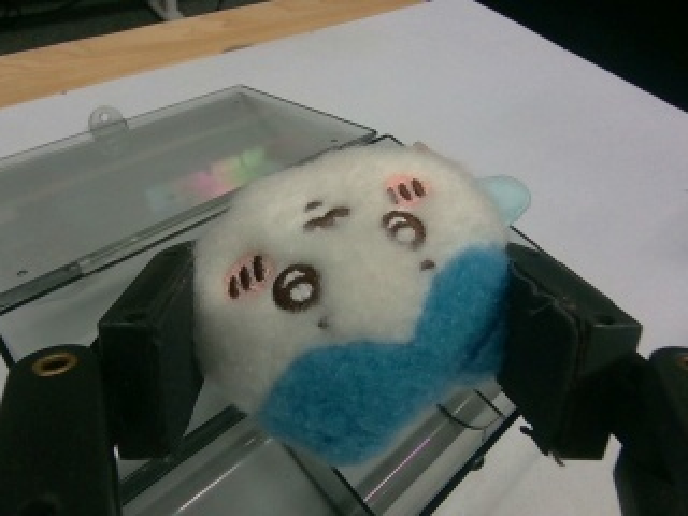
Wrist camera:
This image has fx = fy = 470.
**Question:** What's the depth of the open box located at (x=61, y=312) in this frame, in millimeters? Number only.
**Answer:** 177

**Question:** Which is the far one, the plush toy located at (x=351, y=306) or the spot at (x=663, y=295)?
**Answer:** spot at (x=663, y=295)

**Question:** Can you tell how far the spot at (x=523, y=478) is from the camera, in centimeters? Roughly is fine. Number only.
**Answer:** 18

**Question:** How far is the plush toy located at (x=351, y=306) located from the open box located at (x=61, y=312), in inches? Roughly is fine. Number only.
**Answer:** 6

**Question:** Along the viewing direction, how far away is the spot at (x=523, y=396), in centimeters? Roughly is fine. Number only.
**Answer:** 7

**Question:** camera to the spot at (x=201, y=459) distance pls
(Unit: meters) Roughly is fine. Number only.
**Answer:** 0.16

